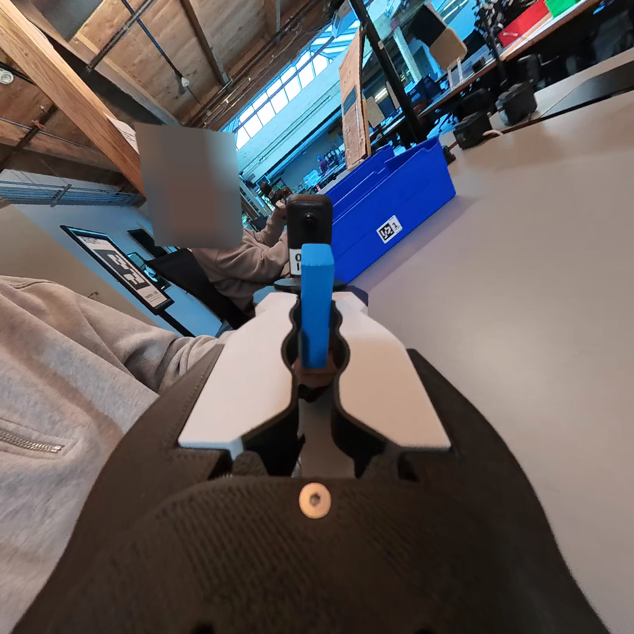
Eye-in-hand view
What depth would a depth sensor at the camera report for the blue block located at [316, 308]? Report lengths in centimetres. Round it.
The photo places the blue block located at [316, 308] at a depth of 13 cm.

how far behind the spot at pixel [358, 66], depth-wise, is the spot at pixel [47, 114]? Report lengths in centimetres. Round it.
Measured from the camera, the spot at pixel [47, 114] sits behind the spot at pixel [358, 66] by 169 cm.

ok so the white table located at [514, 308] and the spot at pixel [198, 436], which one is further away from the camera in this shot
In terms of distance to the camera, between the white table located at [514, 308] and the spot at pixel [198, 436] the larger belongs to the white table located at [514, 308].

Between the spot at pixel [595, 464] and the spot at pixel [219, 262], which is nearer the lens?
Of the spot at pixel [595, 464] and the spot at pixel [219, 262], the one nearer the lens is the spot at pixel [595, 464].

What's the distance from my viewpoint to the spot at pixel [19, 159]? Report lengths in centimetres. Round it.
From the viewpoint of this photo, the spot at pixel [19, 159] is 323 cm away.

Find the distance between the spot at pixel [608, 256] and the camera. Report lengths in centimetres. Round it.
The camera depth at the spot at pixel [608, 256] is 20 cm.

